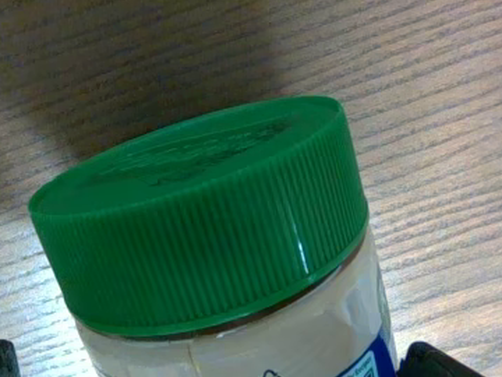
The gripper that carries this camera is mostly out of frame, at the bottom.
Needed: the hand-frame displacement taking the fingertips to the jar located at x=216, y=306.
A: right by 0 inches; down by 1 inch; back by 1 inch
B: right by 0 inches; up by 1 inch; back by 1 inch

B: right by 0 inches; up by 1 inch; back by 1 inch

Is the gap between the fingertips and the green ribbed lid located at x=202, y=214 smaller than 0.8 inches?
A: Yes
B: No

B: No

